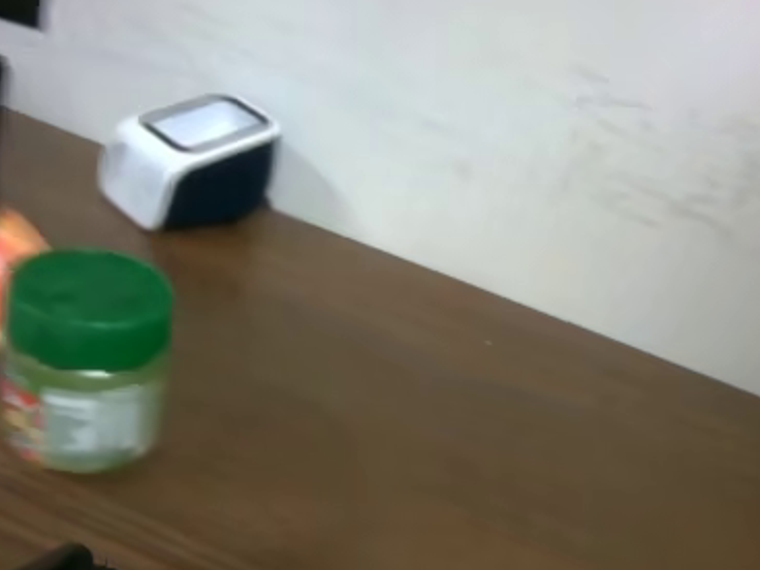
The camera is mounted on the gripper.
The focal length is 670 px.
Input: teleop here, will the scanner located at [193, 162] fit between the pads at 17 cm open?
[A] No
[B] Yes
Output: B
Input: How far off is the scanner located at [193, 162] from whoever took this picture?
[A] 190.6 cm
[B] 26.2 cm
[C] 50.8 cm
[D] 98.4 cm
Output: C
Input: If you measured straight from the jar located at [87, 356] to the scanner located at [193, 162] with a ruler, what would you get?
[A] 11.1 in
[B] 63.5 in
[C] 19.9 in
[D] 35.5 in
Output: A
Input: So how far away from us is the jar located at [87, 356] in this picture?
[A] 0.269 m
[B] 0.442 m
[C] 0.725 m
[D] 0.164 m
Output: A
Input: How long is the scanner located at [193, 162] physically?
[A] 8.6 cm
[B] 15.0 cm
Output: B
